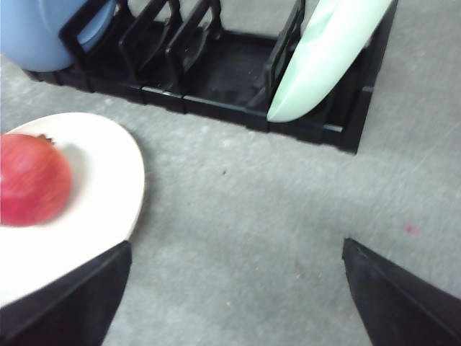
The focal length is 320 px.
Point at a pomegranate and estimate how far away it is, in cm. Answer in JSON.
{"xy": [32, 181], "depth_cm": 25.5}
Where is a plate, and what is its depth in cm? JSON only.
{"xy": [109, 187], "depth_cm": 31.1}
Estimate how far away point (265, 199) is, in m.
0.281
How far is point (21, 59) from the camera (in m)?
0.316
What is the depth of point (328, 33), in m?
0.169
